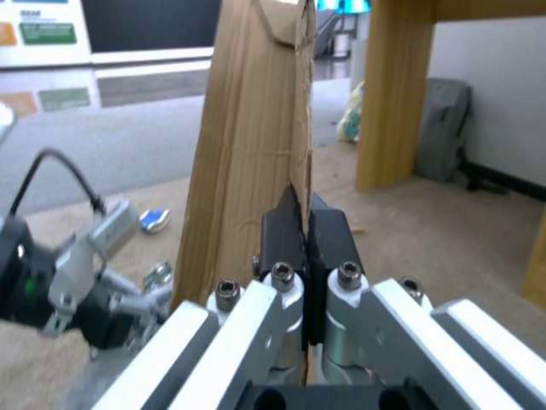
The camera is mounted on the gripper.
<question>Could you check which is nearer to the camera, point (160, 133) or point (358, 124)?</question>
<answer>point (358, 124)</answer>
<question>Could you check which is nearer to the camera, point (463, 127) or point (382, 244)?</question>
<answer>point (382, 244)</answer>
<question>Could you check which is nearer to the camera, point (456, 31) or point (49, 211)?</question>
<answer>point (49, 211)</answer>
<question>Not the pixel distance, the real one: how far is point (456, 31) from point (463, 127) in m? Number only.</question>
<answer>0.39</answer>
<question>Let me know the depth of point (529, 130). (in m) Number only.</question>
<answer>1.22</answer>
